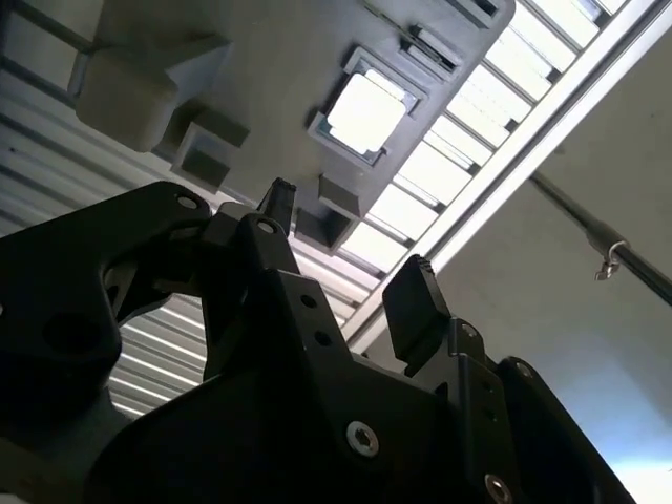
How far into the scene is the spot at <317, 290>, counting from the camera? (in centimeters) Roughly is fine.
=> Around 9 cm
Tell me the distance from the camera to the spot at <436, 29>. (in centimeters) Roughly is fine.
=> Around 26 cm
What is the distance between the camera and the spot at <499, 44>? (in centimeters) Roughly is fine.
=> Around 27 cm
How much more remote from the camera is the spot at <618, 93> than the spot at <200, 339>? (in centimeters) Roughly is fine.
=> Around 67 cm
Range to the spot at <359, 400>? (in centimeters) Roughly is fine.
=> Around 7 cm
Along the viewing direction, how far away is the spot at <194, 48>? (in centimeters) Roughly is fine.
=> Around 21 cm
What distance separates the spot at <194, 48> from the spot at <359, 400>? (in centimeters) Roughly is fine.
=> Around 21 cm
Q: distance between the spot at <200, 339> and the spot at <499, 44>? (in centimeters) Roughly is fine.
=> Around 36 cm
